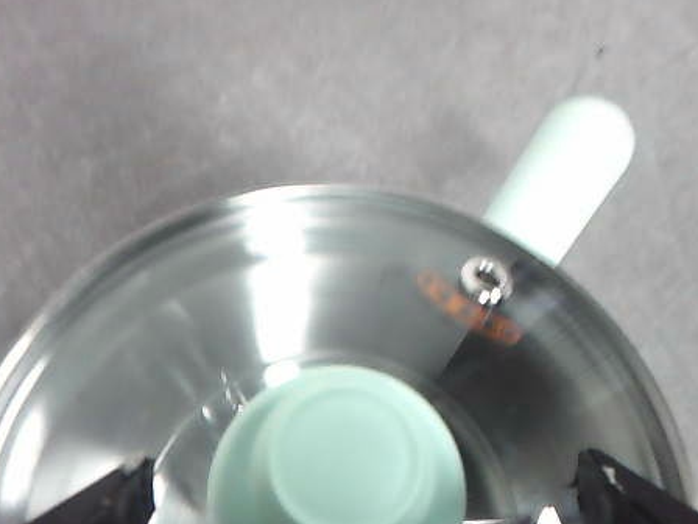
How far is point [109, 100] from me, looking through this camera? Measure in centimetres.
roughly 37.3cm
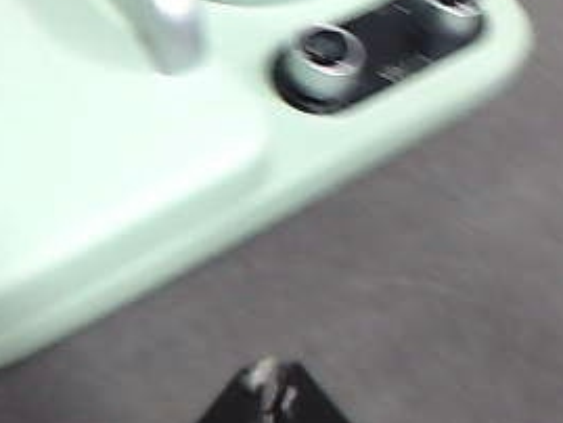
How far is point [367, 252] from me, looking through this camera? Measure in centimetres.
roughly 47.1cm
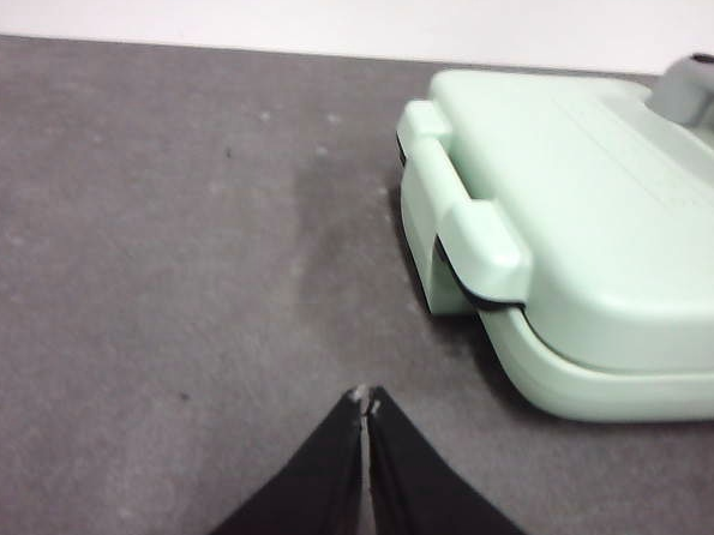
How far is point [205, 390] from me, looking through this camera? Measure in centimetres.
roughly 25.2cm
